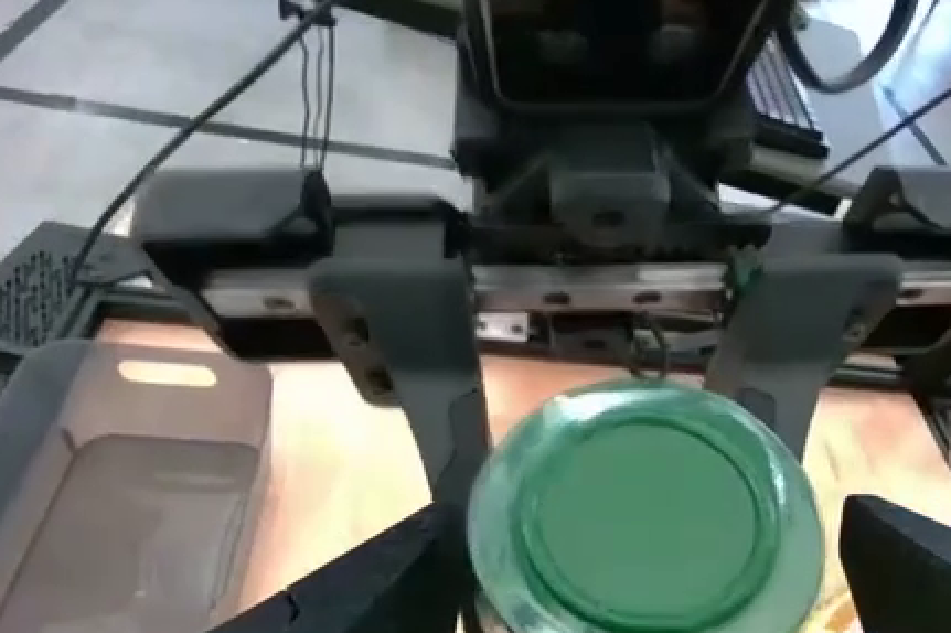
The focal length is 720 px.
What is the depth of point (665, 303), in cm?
16.2
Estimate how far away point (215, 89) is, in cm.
235.3
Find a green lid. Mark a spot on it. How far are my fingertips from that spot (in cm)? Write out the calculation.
Where the fingertips would meet: pixel (650, 520), depth ≈ 11.0 cm
Green lid: pixel (649, 539), depth ≈ 8.7 cm
Forward = object depth - fingertip depth = 8.7 - 11.0 = -2.3 cm
Right of the fingertips ≈ -0.2 cm
Down from the fingertips ≈ -0.2 cm
Distance = √(forward² + right² + down²) = √((-2.3)² + (-0.2)² + (-0.2)²) = 2.3 cm
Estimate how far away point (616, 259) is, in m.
0.16
